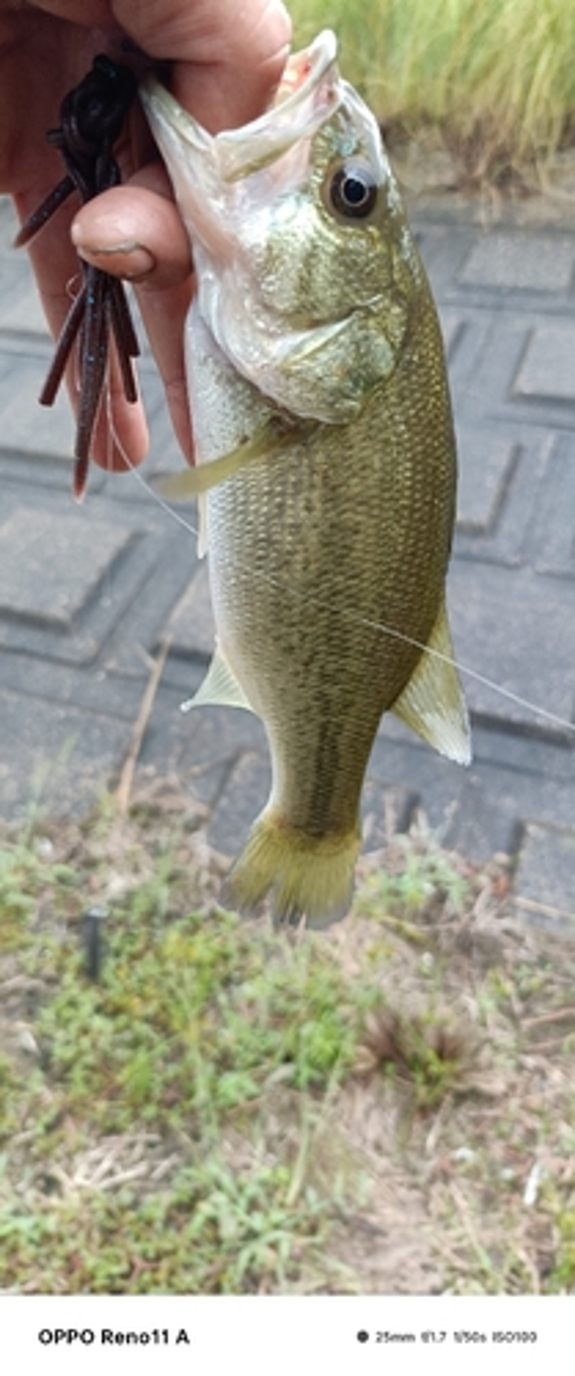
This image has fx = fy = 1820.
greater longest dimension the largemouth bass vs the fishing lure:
The largemouth bass.
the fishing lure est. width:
2.5 centimetres.
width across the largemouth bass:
6.4 centimetres.
